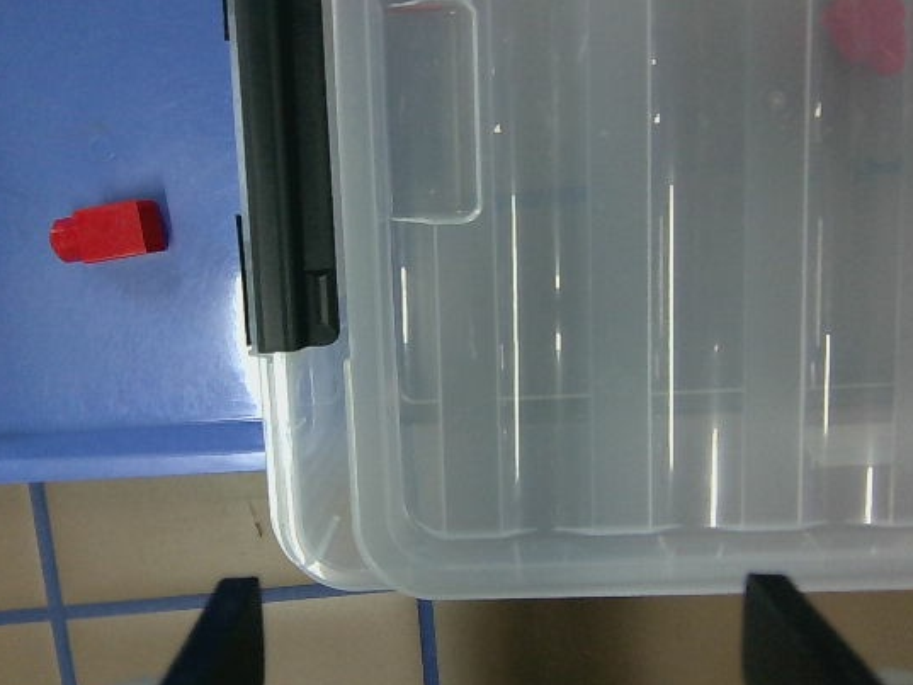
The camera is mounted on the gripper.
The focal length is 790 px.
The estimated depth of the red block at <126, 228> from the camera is 17.7in.
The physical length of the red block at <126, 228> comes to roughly 2.5in.
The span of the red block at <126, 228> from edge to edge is 1.2in.
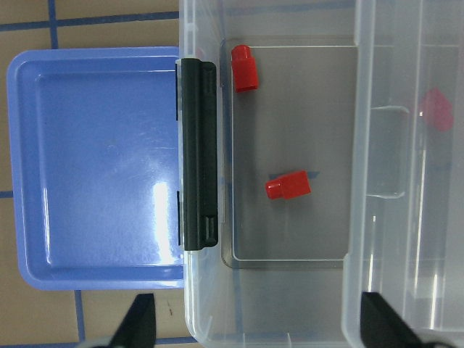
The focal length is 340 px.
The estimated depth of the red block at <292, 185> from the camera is 17.7in.
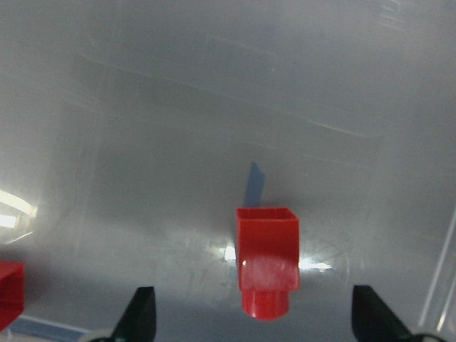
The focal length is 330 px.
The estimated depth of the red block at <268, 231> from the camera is 6.6in.
